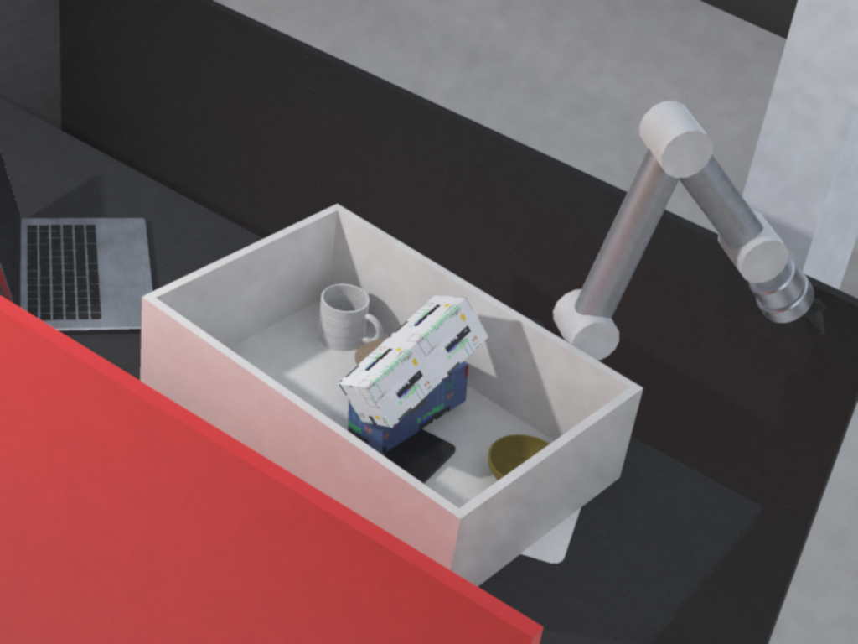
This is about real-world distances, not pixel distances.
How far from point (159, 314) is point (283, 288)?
29.5cm

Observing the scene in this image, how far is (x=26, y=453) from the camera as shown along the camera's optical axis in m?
2.030

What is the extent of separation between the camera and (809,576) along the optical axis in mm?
3352

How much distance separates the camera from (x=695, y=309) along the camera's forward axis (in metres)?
2.614

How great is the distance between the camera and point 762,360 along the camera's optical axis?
2.578m

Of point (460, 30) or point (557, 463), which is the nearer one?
point (557, 463)

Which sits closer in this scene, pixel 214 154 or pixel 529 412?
pixel 529 412

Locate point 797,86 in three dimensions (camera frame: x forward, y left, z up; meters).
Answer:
(3.032, -0.703, 0.449)

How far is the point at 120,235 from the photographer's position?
2651 millimetres

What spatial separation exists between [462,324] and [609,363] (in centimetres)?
57.2

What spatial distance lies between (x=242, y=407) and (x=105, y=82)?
128.2cm

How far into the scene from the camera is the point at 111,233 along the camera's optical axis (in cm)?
265.2

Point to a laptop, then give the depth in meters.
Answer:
(74, 267), 2.561 meters

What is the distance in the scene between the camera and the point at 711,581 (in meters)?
2.850

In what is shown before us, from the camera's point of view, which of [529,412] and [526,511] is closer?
[526,511]

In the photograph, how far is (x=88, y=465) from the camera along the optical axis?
1.956 metres

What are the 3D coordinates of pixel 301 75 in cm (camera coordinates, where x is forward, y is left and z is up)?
(291.6, 23.5, 45.2)

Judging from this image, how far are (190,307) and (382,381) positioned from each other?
33.3 cm
